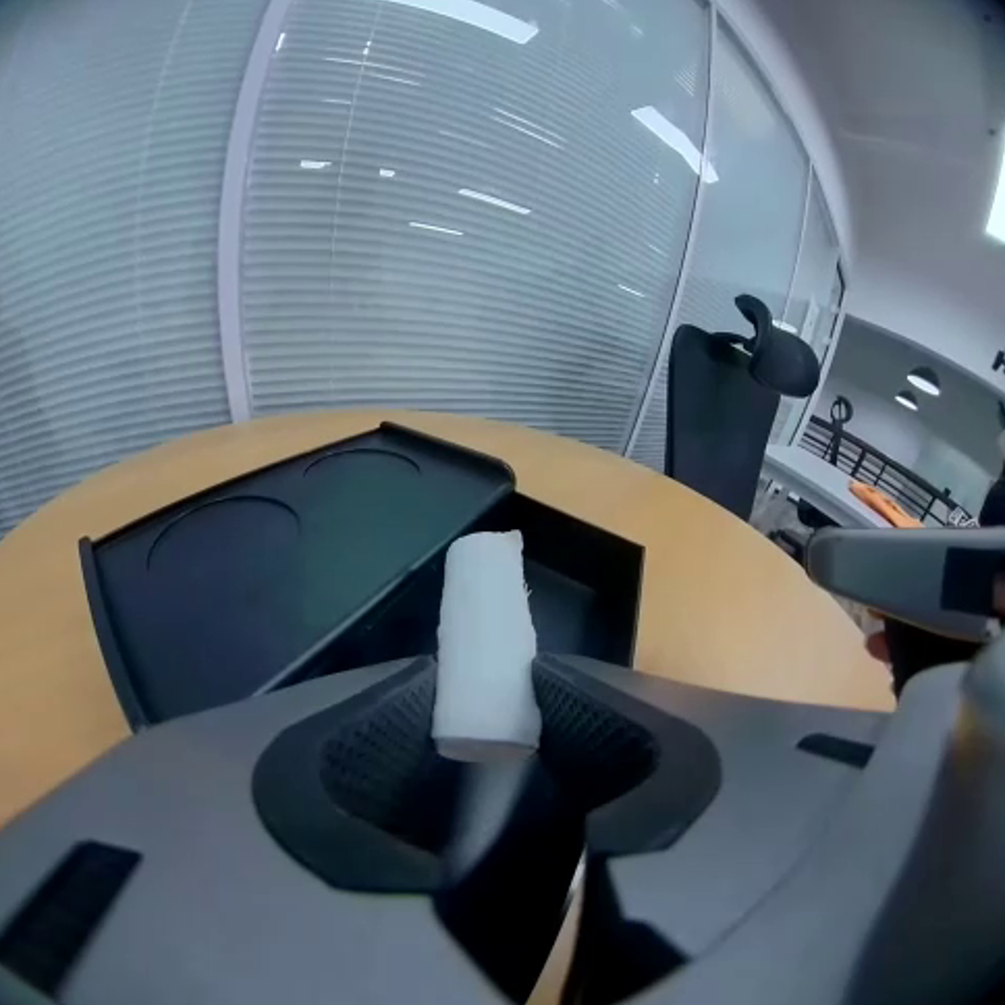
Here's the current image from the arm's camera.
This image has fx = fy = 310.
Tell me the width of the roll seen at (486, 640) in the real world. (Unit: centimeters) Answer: 3 cm.
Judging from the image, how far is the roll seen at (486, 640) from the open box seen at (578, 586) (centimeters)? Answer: 16 cm.
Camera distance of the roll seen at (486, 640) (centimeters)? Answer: 10 cm.
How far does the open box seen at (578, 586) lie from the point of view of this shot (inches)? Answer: 9 in.
